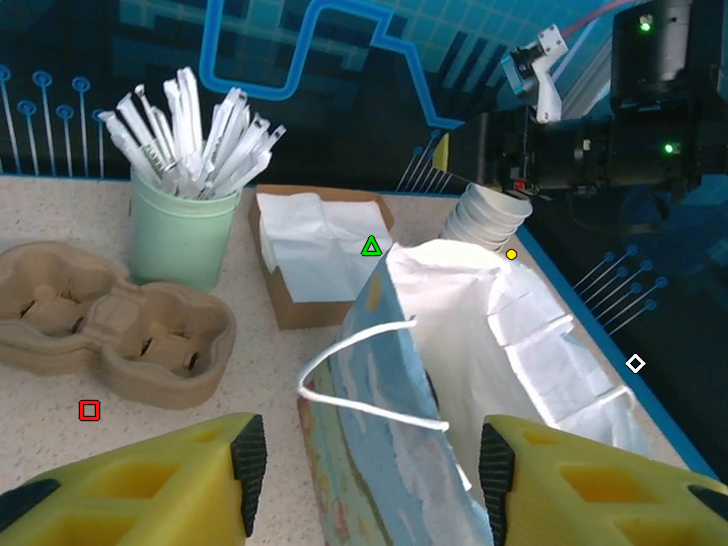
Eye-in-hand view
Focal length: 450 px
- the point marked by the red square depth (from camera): 41.0 cm
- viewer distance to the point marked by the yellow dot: 86.3 cm
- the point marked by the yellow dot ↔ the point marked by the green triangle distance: 34.9 cm
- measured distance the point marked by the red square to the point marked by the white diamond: 83.2 cm
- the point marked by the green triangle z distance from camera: 65.0 cm
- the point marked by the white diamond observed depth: 78.7 cm
